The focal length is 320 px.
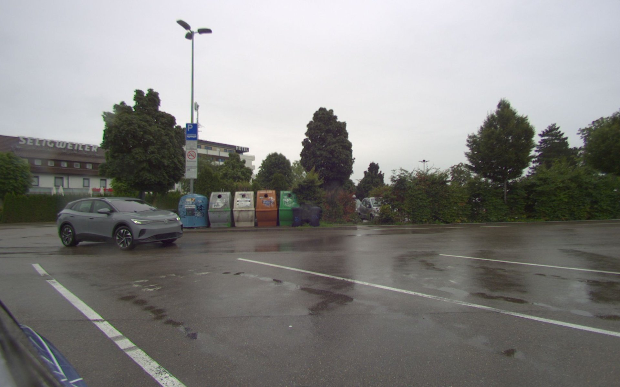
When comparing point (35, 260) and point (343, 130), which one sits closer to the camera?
point (35, 260)

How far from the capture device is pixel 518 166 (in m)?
17.0

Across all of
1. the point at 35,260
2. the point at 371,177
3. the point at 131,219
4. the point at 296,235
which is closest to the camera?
the point at 35,260

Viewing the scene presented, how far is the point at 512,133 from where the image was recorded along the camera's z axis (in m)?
16.7

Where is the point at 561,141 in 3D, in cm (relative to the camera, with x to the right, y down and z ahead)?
(4152, -804, 5232)

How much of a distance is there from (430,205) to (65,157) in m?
61.0

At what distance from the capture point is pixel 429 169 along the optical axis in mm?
18090

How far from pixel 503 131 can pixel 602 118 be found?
46.7m

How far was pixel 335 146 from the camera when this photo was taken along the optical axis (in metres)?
19.0

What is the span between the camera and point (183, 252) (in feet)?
49.2

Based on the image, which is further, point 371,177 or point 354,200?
point 371,177

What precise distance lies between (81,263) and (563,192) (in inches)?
841

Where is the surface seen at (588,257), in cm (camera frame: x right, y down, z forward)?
(1507, 338, 1715)

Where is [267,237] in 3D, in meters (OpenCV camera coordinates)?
(-1.46, 1.70, 12.54)

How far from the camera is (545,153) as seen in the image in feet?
167

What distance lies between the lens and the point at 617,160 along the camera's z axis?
1791 centimetres

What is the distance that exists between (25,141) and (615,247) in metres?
70.6

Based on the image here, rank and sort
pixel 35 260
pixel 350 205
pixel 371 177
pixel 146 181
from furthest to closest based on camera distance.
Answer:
1. pixel 371 177
2. pixel 350 205
3. pixel 146 181
4. pixel 35 260

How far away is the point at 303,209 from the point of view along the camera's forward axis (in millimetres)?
15332

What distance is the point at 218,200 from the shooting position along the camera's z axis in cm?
1517

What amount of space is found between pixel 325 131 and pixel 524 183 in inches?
447

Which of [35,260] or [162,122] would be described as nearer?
[35,260]

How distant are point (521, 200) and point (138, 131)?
20.3 meters
